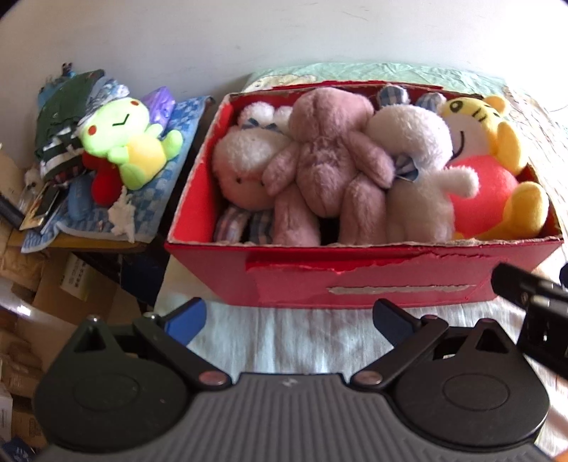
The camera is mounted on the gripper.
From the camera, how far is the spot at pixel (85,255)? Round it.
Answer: It's 0.72 metres away.
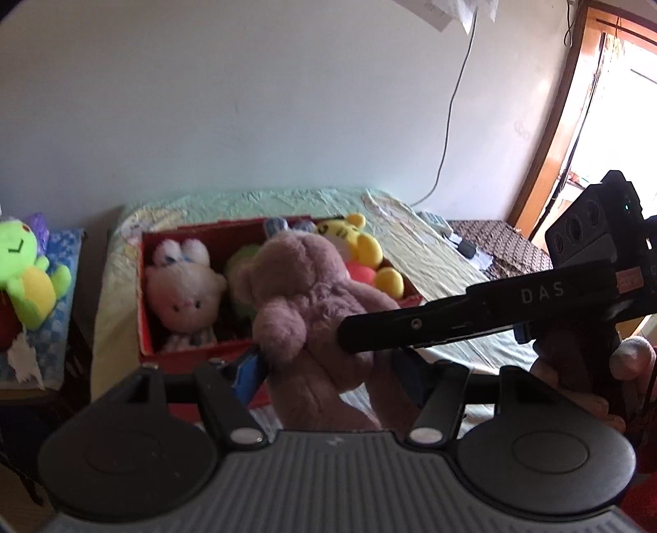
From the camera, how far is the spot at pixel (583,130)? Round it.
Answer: It's 1.28 metres away.
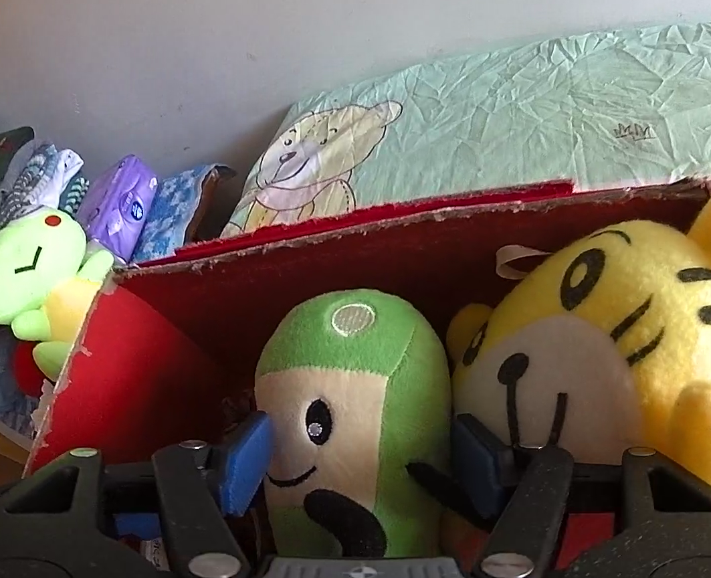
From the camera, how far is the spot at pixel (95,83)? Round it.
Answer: It's 0.63 metres away.
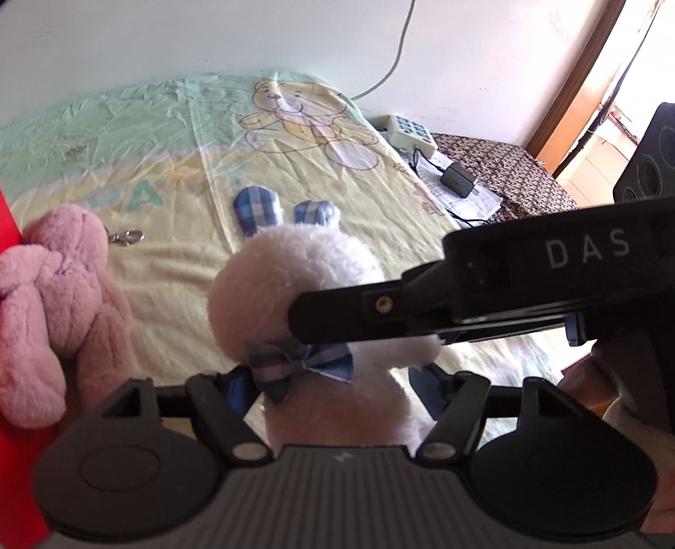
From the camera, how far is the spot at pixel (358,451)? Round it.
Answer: It's 0.06 metres away.
